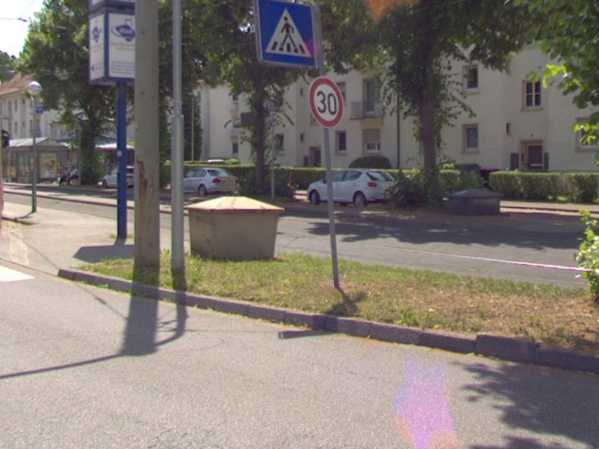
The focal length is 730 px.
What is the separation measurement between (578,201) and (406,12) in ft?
33.7

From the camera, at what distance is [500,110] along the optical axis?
34720 mm

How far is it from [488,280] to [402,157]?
102 feet

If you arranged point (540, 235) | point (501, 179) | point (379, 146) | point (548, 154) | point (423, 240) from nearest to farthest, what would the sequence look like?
point (423, 240)
point (540, 235)
point (501, 179)
point (548, 154)
point (379, 146)

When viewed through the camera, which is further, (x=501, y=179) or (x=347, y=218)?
(x=501, y=179)

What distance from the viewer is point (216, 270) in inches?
380

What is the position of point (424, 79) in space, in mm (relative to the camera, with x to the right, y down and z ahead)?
(4040, -4551, 23092)

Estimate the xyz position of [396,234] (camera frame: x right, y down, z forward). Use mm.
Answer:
(2335, 212, 17475)

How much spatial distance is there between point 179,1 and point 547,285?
619 cm

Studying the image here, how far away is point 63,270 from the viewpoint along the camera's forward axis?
400 inches

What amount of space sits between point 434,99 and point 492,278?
13.6m

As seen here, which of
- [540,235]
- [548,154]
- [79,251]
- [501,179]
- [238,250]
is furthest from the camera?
[548,154]

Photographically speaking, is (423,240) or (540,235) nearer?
(423,240)

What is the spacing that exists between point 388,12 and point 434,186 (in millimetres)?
5602

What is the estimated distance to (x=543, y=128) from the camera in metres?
33.6

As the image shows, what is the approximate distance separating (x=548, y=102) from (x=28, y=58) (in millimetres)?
29517

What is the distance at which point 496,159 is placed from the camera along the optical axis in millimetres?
35065

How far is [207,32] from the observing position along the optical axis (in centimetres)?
3112

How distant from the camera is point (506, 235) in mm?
17241

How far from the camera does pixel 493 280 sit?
956 centimetres

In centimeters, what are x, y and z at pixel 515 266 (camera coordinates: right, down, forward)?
(358, 67, 1208)

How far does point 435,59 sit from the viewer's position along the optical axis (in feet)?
70.0

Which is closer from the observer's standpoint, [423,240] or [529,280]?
[529,280]
